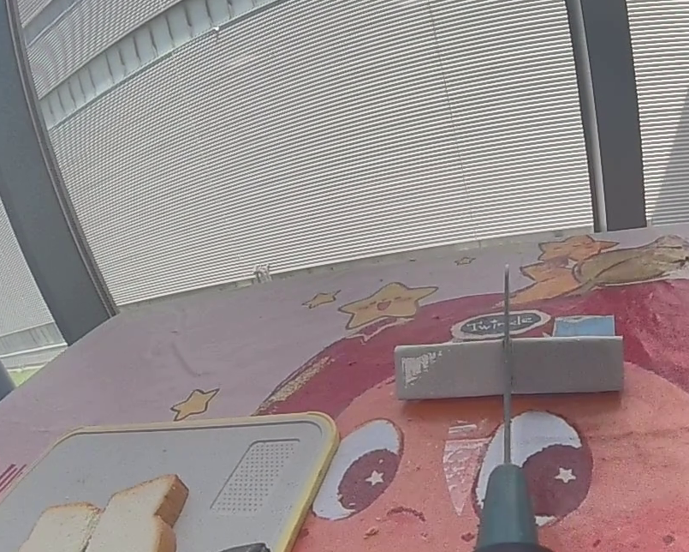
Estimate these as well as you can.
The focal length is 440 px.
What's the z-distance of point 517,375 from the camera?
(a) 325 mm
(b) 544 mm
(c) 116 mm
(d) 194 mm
d
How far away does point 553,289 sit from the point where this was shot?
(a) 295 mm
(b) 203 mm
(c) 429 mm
a
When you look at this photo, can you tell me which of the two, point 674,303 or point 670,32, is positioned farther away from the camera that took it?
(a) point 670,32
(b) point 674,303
a
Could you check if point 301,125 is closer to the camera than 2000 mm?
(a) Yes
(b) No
a
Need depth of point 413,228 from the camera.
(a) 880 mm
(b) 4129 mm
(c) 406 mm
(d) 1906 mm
a
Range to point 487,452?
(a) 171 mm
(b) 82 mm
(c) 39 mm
a
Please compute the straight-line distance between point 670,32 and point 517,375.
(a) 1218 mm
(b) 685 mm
b
